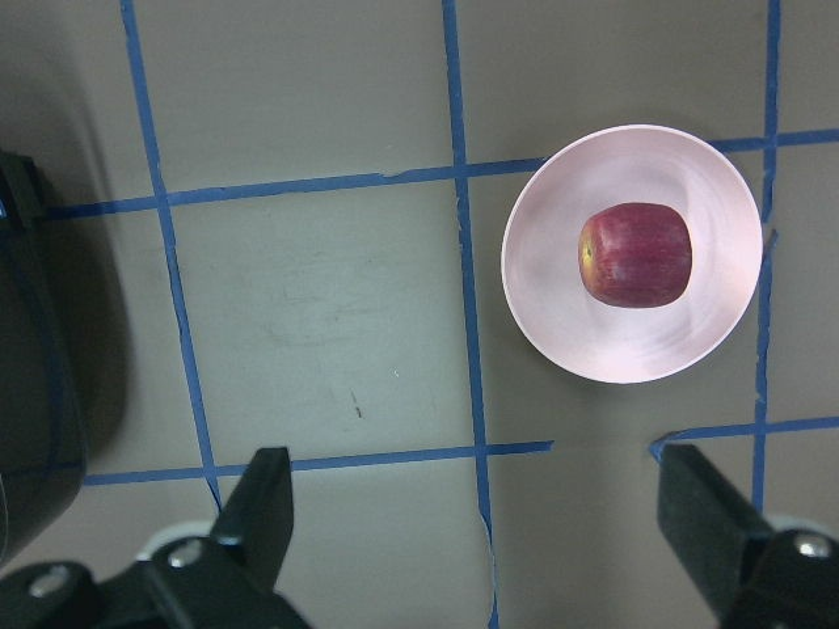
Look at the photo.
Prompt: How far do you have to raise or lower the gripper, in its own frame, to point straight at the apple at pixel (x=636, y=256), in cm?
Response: Up by 2.3 centimeters.

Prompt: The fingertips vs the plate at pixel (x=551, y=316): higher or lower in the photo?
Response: Lower.

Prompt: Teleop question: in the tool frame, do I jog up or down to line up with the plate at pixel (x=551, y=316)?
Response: Down.

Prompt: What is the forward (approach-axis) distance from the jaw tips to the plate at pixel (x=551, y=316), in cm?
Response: 33.2 centimeters.

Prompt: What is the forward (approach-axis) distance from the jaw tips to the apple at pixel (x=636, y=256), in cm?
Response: 26.4 centimeters.

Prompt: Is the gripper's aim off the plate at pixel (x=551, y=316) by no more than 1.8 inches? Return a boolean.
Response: False

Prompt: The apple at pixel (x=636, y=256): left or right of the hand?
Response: Right.

